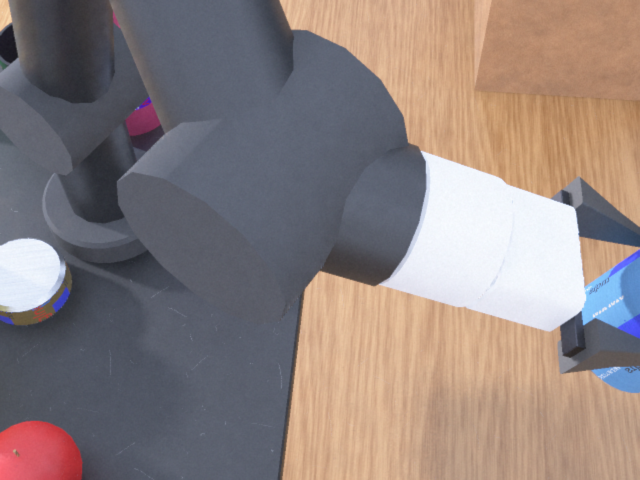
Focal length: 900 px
What's the range from the camera to the point at (376,55)?
Answer: roughly 2.0 metres
Depth reading at the point at (371,470)?
Answer: roughly 1.5 metres
From the camera, how far is the point at (344,293)?
Answer: roughly 1.7 metres
The point at (395,117) closer than the point at (378,387)? Return a boolean.
Answer: true
nearer the camera? the point at (630,161) or the point at (554,302)
Answer: the point at (554,302)
Measure the point at (378,387) to the point at (344,293), straight line.
Answer: roughly 0.2 metres
